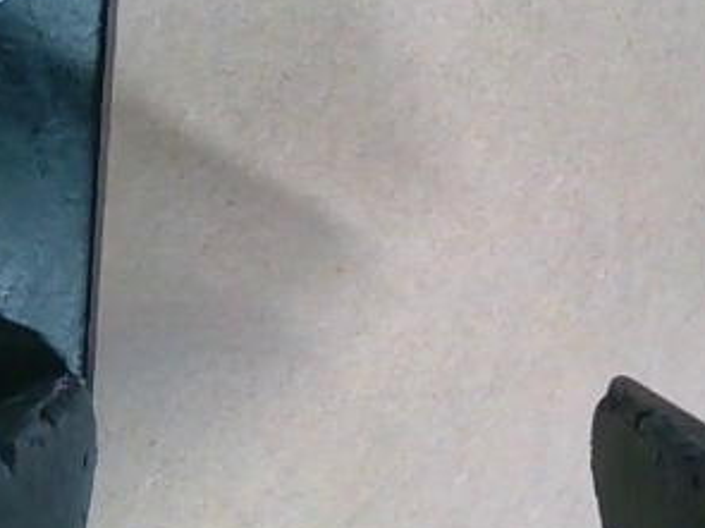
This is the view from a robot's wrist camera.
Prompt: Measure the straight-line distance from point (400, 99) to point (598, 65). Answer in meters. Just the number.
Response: 0.045

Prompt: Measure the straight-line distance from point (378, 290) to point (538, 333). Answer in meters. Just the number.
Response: 0.050

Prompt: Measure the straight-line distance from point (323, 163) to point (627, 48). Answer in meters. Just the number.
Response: 0.067

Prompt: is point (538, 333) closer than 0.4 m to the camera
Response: yes

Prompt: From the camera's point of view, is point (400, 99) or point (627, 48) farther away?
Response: point (627, 48)

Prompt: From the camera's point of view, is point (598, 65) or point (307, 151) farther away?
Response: point (598, 65)

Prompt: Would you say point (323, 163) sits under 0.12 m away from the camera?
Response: no

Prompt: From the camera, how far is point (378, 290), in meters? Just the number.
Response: 0.177

